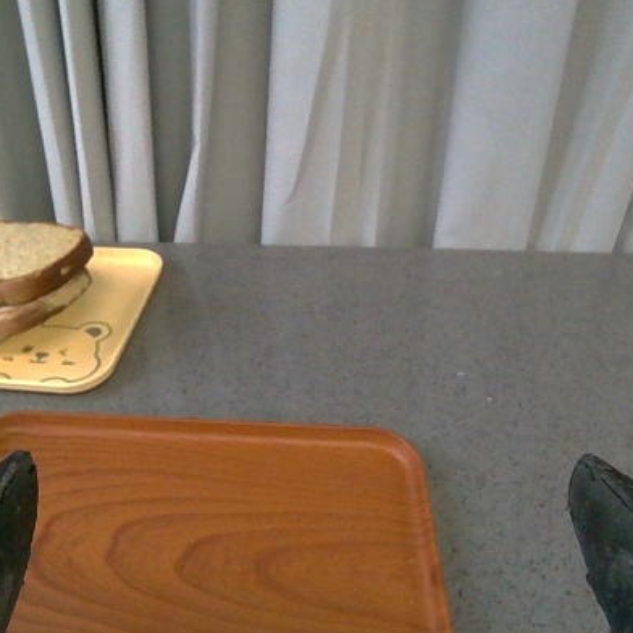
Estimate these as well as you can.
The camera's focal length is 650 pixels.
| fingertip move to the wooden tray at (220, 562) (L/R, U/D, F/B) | Left 2.6 cm, down 23.1 cm, forward 17.5 cm. |
